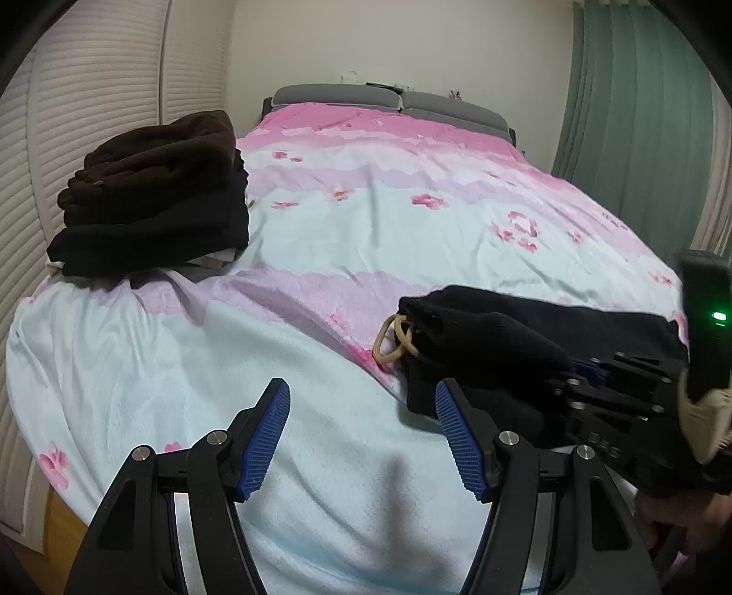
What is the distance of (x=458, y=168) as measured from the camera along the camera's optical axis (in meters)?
0.691

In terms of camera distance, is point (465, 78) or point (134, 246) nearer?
point (134, 246)

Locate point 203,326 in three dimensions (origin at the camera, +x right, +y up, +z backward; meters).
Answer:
(-0.152, -0.014, -0.236)

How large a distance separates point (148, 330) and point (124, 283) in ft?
0.286

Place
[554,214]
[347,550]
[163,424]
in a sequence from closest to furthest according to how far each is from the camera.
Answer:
[347,550] < [163,424] < [554,214]

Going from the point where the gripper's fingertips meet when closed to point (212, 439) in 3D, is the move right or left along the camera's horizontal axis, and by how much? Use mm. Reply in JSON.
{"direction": "left", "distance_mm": 46}

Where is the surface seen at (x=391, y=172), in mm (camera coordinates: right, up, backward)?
(62, 314, -581)

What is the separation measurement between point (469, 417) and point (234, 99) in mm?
2670

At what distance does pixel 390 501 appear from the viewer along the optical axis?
133 mm

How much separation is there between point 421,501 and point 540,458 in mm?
100

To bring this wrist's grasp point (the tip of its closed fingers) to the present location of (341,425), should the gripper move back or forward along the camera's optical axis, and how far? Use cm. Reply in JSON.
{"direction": "forward", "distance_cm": 3.8}

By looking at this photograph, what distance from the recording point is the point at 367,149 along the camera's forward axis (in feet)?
2.272

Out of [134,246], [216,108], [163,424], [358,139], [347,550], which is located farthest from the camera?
[216,108]

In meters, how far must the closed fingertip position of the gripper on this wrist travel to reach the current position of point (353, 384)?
0.064

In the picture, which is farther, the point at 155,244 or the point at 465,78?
the point at 465,78

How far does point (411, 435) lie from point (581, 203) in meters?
1.121

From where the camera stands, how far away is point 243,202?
1.089ft

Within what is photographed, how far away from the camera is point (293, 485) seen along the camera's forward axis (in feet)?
0.467

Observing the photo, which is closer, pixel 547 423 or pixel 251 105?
pixel 547 423

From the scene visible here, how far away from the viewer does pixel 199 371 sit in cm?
21.7

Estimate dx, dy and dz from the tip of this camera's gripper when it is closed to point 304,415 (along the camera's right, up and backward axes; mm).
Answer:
(-40, -35, -44)

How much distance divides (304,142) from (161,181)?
78.2cm

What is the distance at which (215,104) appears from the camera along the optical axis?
1.558 meters

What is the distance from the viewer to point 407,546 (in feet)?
0.368

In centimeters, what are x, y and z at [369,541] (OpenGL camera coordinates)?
(0.3, -12.5, -11.5)

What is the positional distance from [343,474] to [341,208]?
0.404 metres

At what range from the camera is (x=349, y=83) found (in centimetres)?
168.9
